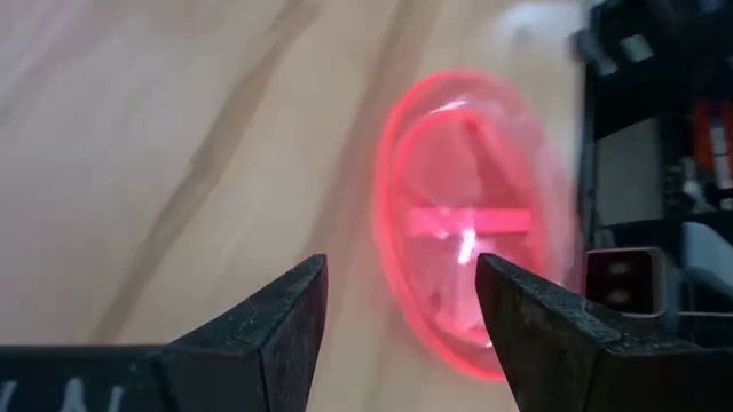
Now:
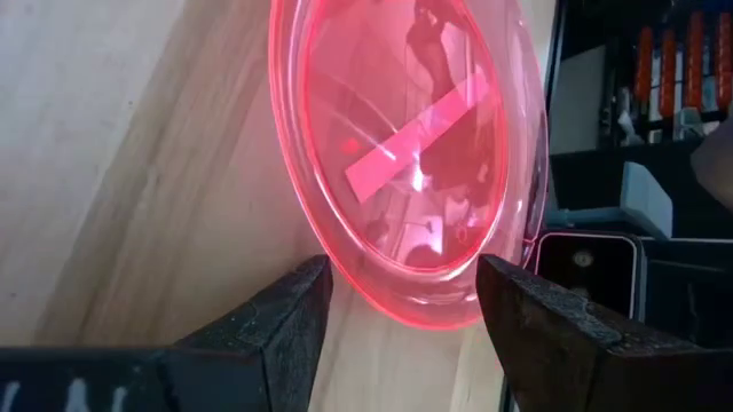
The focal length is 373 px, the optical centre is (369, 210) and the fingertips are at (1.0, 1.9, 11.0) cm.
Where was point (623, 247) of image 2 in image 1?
[645, 257]
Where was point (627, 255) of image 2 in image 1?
[648, 264]
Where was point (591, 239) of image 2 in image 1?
[619, 253]
